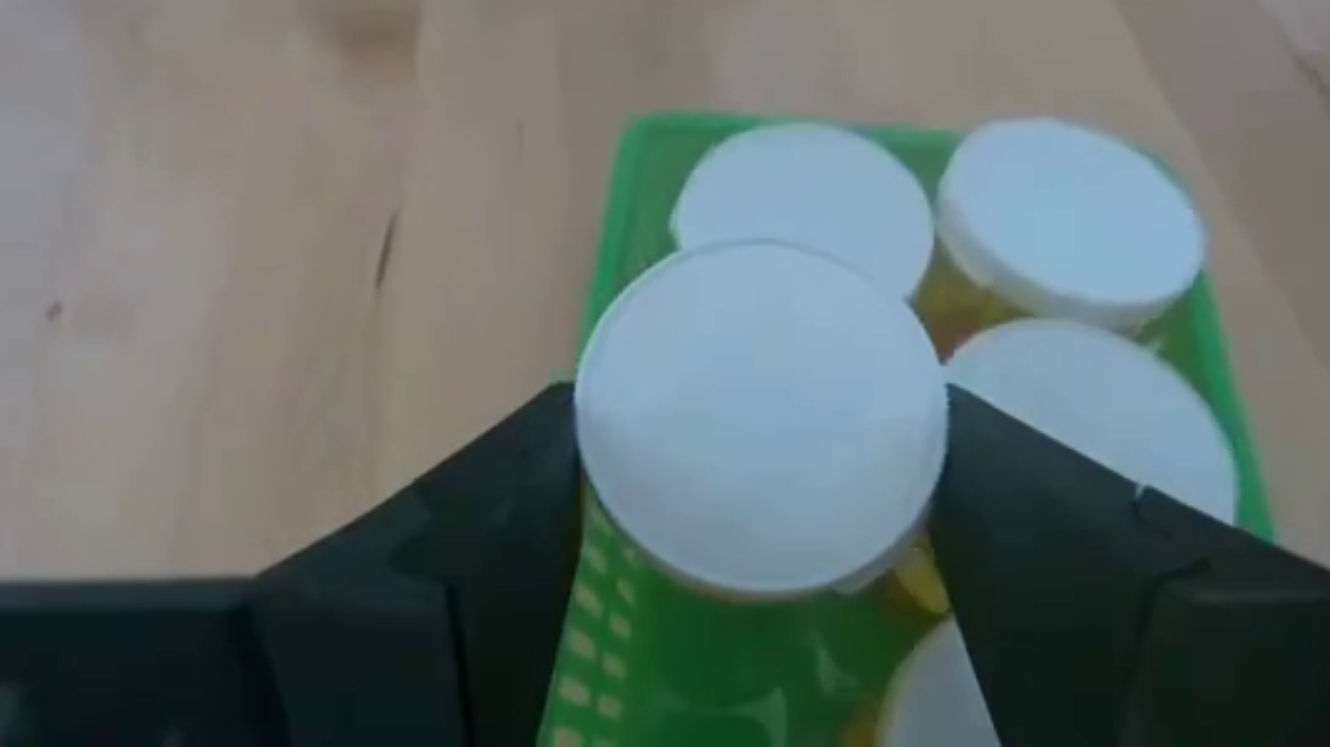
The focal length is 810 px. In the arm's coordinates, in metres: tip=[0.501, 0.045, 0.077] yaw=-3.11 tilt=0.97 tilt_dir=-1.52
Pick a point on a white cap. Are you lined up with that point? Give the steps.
White cap: at (621, 444)
Where the gripper would land if lowered straight down: (750, 433)
Error right in the image ≈ -0.016 m
Error up in the image ≈ -0.006 m
Image right, in the arm's axes = (cos(yaw), sin(yaw)) = (cos(-3.11), sin(-3.11)) = (-1.000, -0.032)
Image up, in the arm's axes = (-sin(yaw), cos(yaw)) = (0.032, -1.000)
Move = error right * image right + error up * image up = -0.016 * (-1.000, -0.032) + (-0.006) * (0.032, -1.000) = (0.016, 0.007) m
New position = tip + move = (0.501, 0.045) + (0.016, 0.007) = (0.517, 0.052) m
Length of the move = sqrt(0.016^2 + 0.007^2) = 0.017 m
Lined up (within 0.02 m)? 0.017 < 0.02, so yes
